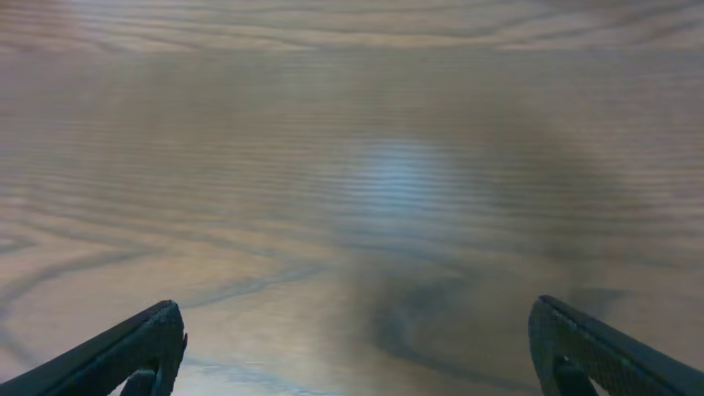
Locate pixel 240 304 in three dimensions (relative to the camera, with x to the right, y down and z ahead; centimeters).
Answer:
(-6.1, 6.0, 20.0)

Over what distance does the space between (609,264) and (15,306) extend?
34.2cm

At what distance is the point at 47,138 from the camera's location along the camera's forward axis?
274mm

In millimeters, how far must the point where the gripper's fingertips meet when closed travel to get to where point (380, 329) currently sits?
99

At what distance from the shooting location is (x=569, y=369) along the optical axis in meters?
0.082

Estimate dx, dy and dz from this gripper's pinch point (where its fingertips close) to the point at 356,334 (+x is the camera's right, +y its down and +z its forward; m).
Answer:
(0.004, 0.037, 0.091)

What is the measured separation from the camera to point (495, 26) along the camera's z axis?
28.1cm

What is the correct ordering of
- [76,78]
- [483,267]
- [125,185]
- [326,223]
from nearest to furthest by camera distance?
1. [483,267]
2. [326,223]
3. [125,185]
4. [76,78]

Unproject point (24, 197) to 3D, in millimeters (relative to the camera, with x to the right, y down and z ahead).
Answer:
(-229, 1, 249)

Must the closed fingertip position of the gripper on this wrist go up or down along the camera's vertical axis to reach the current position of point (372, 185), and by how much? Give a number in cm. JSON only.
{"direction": "up", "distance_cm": 4.2}

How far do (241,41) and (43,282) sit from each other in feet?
0.742

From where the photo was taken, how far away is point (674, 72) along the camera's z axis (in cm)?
24.4

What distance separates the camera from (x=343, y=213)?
219 millimetres

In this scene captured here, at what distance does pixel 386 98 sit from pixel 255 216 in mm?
124

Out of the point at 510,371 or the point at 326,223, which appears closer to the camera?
the point at 510,371

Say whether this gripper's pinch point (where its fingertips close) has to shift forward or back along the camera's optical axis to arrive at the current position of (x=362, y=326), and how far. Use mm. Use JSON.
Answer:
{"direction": "forward", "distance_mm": 93}

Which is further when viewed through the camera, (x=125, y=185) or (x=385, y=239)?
(x=125, y=185)

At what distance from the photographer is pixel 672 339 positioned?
0.171m

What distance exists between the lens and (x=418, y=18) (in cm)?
29.5

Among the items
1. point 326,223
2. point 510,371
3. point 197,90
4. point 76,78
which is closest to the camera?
point 510,371

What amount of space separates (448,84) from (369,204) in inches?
4.40

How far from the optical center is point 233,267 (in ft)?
0.689

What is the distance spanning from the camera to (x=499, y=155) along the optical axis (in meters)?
0.227

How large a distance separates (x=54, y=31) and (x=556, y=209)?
1.487 feet

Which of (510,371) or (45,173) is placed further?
(45,173)

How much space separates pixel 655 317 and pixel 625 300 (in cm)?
1.4

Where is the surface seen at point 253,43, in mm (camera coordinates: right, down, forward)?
(-81, -130, 301)
